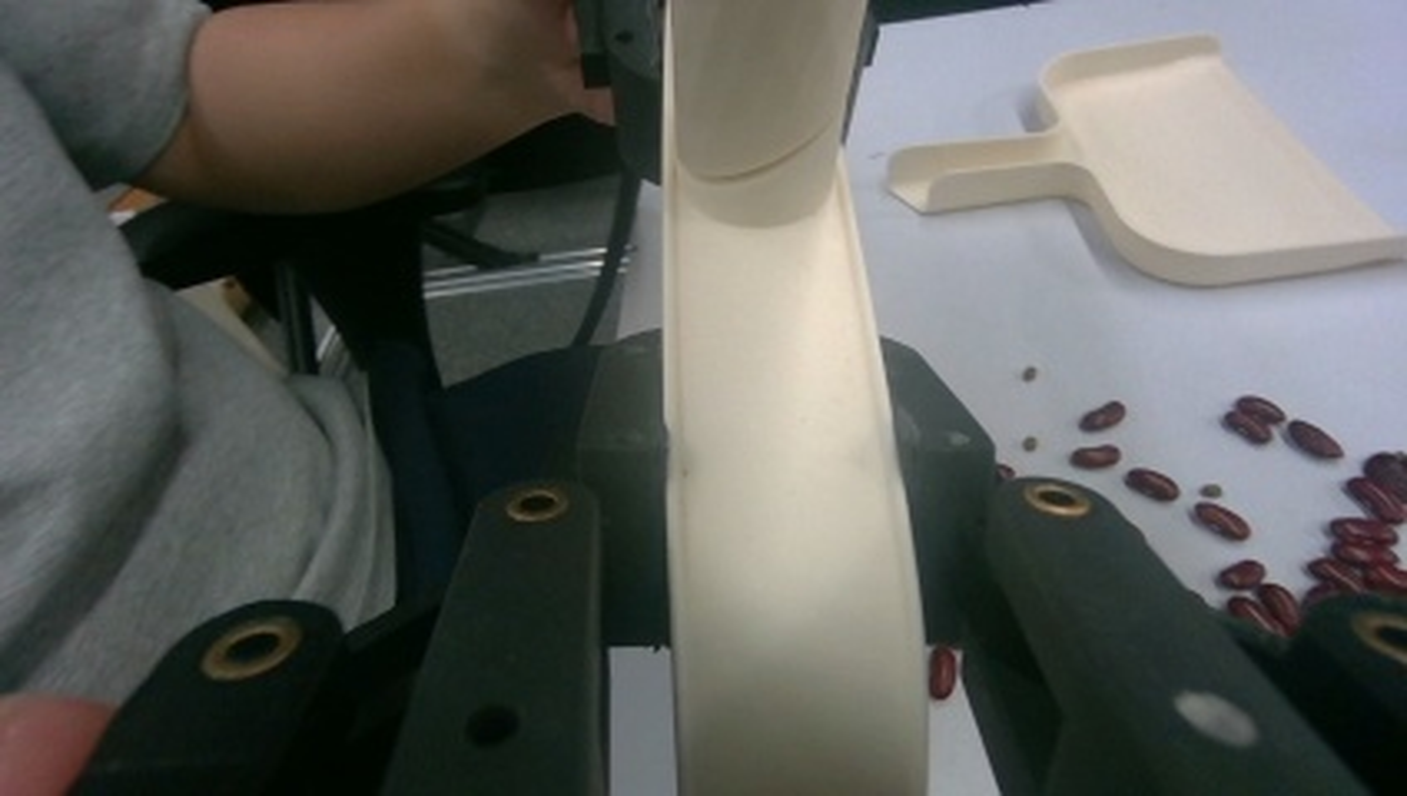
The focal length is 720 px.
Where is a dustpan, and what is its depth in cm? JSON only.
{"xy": [1222, 210], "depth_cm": 30.9}
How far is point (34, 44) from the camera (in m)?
0.274
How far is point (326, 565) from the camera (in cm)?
29.0
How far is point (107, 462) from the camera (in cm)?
22.5
